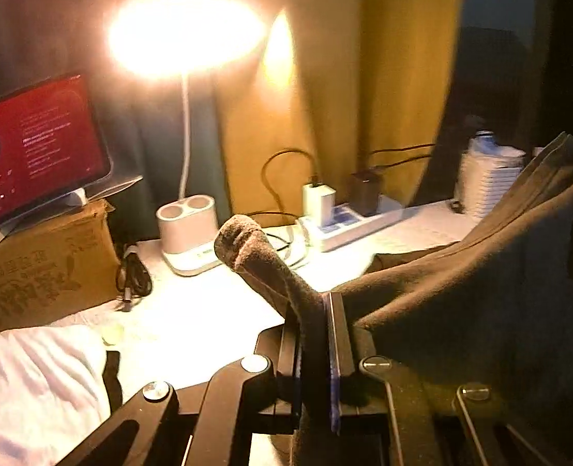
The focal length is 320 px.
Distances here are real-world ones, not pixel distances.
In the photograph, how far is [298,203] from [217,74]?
243 mm

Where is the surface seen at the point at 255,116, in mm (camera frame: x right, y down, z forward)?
(-46, -162, 424)

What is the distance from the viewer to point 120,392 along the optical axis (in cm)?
26.7

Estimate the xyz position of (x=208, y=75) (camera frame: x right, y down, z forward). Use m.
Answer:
(-0.106, -0.203, 0.373)

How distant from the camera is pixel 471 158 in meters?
0.501

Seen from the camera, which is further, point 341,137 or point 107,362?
point 341,137

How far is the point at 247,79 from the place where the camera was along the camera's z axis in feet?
1.275

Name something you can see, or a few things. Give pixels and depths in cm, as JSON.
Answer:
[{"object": "dark grey garment", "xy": [473, 309], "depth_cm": 11.6}]

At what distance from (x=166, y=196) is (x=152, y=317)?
0.191m

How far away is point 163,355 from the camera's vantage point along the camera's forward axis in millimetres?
317

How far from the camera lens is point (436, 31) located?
0.362m

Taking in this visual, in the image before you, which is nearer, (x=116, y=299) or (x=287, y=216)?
(x=116, y=299)

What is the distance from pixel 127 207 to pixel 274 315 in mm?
278

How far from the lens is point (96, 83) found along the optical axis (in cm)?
33.4

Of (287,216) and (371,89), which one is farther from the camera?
(287,216)

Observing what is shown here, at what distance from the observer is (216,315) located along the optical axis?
0.374 metres

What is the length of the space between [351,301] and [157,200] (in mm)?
419

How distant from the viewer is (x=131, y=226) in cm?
46.8
